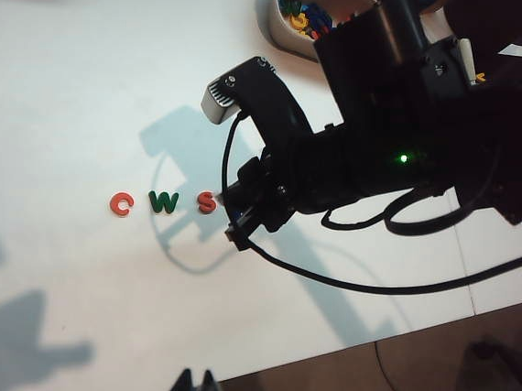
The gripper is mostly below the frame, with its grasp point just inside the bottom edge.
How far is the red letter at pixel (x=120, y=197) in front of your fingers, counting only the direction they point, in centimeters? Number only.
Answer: 33.1
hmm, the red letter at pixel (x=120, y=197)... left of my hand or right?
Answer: left
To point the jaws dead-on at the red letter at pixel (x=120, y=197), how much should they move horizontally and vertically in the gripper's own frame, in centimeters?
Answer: left by 11.7; down by 11.4
